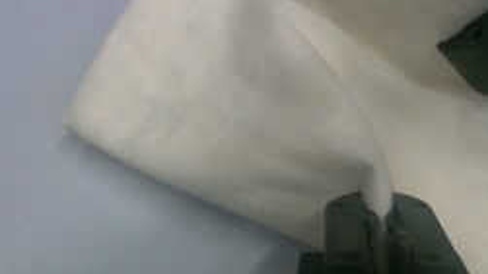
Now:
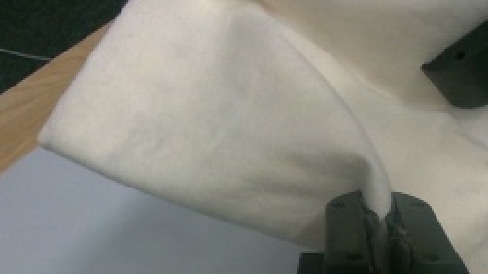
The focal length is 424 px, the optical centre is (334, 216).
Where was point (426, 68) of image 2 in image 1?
moved
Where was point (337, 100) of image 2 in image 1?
moved
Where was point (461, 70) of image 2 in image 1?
moved
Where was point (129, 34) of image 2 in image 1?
moved
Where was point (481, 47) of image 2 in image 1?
moved
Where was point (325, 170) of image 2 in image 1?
moved
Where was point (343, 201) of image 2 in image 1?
moved
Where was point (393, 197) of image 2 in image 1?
moved
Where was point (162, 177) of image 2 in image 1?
moved
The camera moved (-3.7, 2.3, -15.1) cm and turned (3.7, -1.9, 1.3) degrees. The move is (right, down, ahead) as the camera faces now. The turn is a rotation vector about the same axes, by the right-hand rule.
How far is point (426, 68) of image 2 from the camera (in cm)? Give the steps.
Match in image 1: it moved, so can't triangulate
Depth ≈ 11.3 cm
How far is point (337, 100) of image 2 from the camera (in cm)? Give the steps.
Match in image 1: it moved, so can't triangulate
Depth ≈ 11.0 cm
